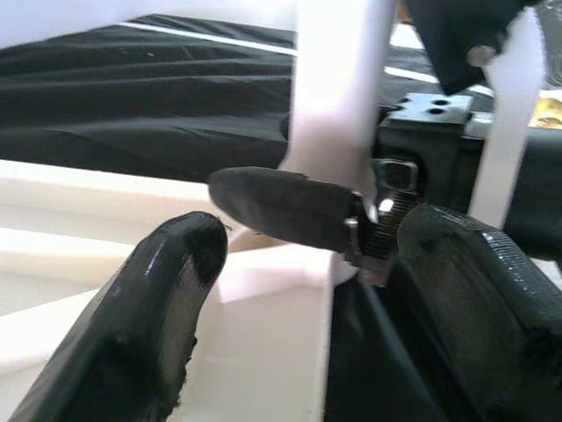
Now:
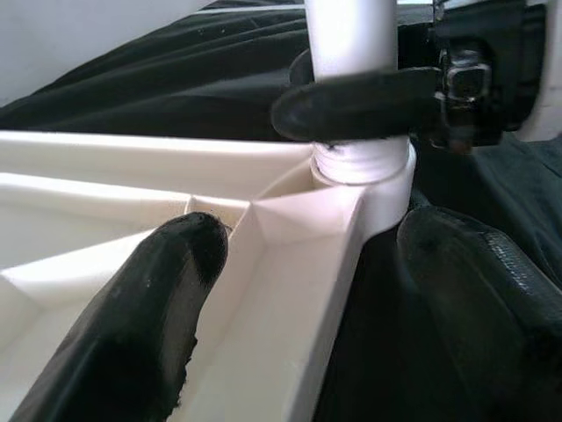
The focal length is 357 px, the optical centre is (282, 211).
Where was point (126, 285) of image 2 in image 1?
on the gripper
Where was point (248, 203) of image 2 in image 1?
hidden
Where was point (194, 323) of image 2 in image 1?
on the gripper
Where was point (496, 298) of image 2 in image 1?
on the gripper
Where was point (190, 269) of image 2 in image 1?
on the gripper
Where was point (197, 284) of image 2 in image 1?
on the gripper
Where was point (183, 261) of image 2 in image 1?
on the gripper
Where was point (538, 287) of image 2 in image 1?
on the gripper
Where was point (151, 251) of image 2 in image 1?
on the gripper
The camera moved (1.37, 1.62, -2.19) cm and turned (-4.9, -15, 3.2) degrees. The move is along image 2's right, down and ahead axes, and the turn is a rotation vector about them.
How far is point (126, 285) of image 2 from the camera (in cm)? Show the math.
Match in image 1: it moves with the camera, so can't triangulate
Depth ≈ 6.2 cm
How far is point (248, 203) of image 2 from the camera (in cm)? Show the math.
Match in image 1: hidden, so can't triangulate
Depth ≈ 19.5 cm
